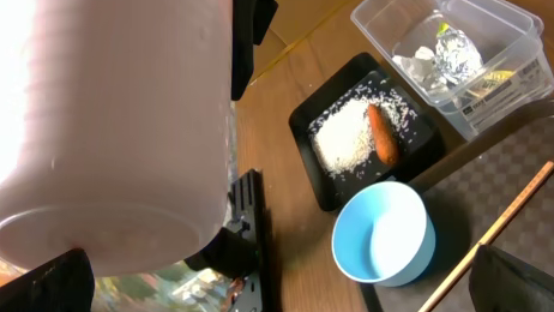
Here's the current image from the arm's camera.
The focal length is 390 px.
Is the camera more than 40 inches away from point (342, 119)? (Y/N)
N
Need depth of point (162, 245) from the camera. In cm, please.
9.9 centimeters
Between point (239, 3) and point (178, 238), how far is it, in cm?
10.5 centimeters
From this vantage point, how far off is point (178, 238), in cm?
9.7 centimeters
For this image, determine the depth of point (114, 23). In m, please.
0.087 meters
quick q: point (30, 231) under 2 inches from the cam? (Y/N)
N
